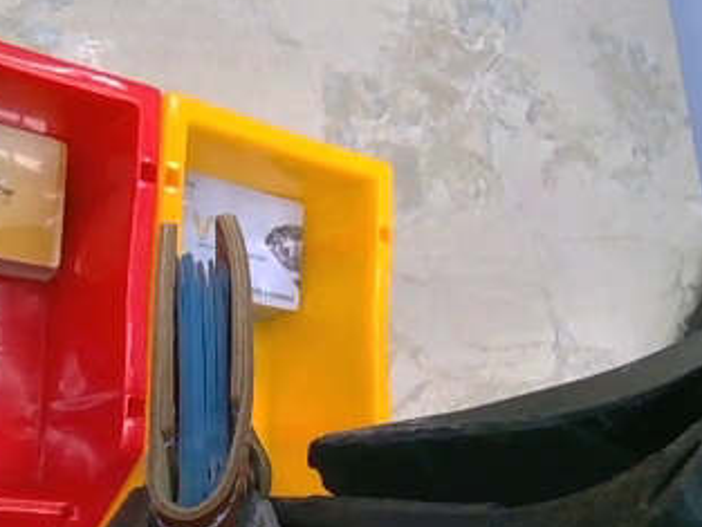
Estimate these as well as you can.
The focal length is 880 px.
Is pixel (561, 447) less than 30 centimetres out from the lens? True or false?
true
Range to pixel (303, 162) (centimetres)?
38.7 centimetres
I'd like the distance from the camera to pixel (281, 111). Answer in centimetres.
47.7 centimetres
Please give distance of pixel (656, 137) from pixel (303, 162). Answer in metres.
0.421 metres
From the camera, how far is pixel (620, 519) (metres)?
0.093 metres
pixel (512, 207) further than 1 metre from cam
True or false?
false
